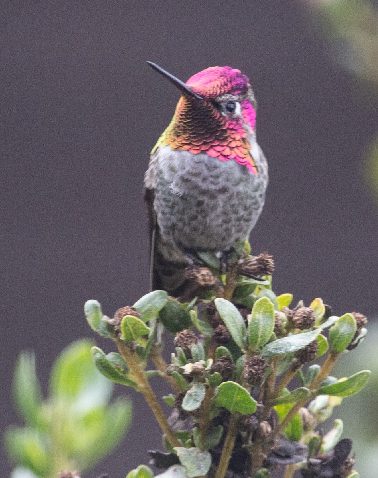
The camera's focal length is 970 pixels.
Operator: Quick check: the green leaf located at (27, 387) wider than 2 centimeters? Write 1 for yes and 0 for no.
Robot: 0
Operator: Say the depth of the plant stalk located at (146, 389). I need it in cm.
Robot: That's 30.8 centimeters.
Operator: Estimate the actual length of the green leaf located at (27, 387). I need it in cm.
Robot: close to 2.7 centimeters
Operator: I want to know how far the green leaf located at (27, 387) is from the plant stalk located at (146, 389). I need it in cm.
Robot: About 6.2 centimeters.
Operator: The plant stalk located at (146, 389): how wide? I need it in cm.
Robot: 0.3 centimeters or so.
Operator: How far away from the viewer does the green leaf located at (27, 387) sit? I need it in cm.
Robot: The green leaf located at (27, 387) sits about 35.1 centimeters away.
